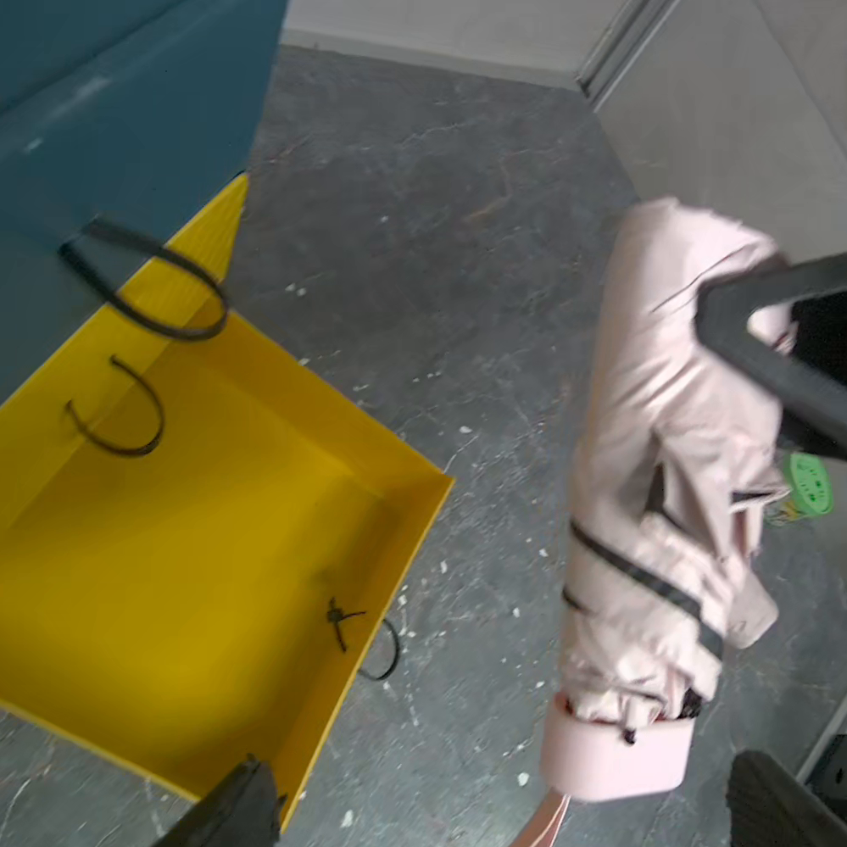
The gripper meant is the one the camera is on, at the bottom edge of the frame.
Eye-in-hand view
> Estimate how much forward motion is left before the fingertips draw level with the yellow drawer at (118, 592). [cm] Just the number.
16.3
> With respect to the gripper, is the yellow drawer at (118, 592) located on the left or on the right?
left
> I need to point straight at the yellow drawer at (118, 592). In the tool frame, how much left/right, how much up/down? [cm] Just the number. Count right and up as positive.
(-19.0, -8.8)
